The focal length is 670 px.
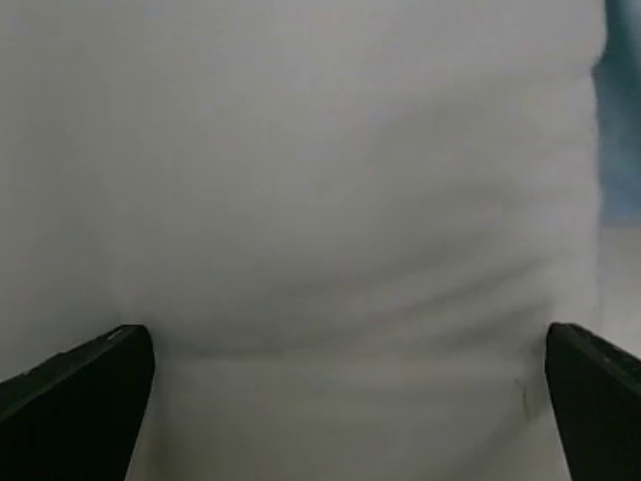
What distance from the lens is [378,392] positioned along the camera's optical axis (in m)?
0.148

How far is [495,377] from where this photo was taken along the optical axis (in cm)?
14.9

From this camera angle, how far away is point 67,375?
0.380 feet

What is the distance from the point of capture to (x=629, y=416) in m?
0.099

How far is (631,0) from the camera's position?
20.0 centimetres

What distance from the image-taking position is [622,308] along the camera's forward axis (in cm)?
27.0

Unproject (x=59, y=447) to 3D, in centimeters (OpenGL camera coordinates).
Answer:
(-4.3, -3.4, -11.2)

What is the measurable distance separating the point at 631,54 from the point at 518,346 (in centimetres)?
12.0

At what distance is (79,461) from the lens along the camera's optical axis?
119 millimetres

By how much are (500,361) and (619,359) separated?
3.9 cm

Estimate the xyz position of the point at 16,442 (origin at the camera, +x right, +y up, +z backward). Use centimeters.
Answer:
(-4.4, -2.9, -9.9)

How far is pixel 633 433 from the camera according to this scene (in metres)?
0.098

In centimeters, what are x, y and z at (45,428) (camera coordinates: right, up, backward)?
(-4.3, -3.0, -10.7)

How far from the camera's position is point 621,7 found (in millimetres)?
203
